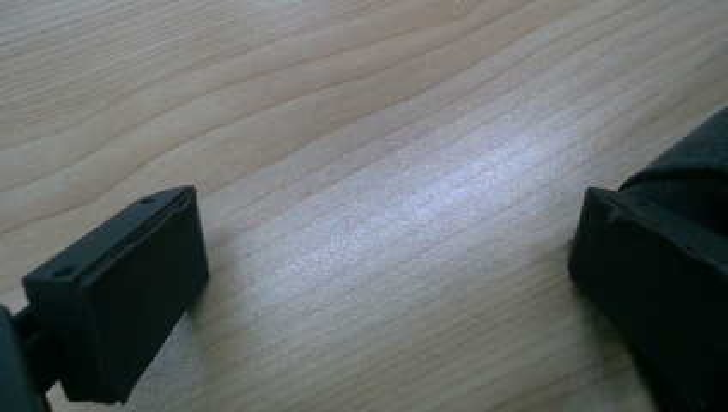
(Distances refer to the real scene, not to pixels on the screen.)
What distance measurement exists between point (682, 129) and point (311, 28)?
12.4 centimetres

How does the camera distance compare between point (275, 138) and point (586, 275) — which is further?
point (275, 138)

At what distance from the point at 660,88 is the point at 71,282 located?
0.533 feet

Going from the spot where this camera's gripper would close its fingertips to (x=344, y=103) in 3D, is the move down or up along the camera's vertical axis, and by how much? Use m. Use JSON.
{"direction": "up", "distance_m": 0.034}

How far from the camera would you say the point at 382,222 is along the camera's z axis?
102mm

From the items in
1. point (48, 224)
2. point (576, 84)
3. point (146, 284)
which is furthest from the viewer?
point (576, 84)

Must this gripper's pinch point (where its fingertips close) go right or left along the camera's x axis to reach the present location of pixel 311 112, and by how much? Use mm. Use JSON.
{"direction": "left", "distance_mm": 26}

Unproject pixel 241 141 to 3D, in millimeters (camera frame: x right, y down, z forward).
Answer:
(-37, -19, 111)

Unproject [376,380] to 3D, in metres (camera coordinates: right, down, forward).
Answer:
(0.003, 0.041, 0.087)

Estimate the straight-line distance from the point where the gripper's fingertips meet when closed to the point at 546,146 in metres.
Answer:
0.05

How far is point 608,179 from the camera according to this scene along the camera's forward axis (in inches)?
4.25

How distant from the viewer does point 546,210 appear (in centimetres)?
10.4

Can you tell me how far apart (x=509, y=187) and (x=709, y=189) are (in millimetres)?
43

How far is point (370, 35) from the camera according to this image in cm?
12.8

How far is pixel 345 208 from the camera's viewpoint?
104 mm

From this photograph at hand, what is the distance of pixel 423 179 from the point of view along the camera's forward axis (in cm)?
10.7

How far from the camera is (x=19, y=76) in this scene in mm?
120

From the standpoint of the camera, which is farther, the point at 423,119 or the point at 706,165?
the point at 423,119

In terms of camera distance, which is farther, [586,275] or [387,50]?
[387,50]

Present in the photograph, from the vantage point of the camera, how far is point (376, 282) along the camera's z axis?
96 millimetres

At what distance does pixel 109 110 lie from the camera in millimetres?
115

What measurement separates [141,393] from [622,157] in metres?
0.14

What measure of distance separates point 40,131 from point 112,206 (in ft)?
0.12

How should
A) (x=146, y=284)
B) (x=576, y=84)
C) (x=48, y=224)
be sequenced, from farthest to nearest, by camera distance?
(x=576, y=84) > (x=48, y=224) > (x=146, y=284)

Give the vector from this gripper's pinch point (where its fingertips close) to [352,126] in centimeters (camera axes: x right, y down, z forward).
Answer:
(-1.3, -2.6, 0.2)

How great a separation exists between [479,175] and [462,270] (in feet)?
0.09

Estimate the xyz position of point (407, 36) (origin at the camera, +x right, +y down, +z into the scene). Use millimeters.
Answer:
(15, -59, 128)
